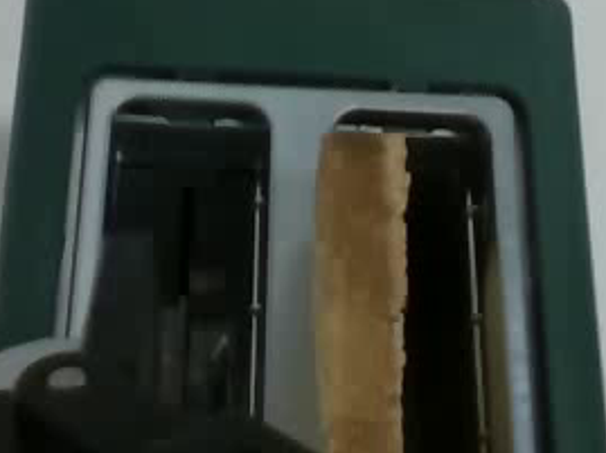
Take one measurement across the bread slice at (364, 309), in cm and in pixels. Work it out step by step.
Physical span ≈ 1.5 cm
Endpoints: (313, 308), (403, 310)
Apparent span = √((403 − 313)² + (310 − 308)²) = 90 px
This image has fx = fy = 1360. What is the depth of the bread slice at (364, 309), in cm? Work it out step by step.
Depth = focal length × physical span / apparent span = 1360 × 1.5 / 90 = 22.7 cm
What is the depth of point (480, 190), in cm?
29.9
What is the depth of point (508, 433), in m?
0.27
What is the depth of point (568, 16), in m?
0.32
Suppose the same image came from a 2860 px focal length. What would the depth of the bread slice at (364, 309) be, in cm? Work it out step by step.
Depth = focal length × physical span / apparent span = 2860 × 1.5 / 90 = 47.7 cm
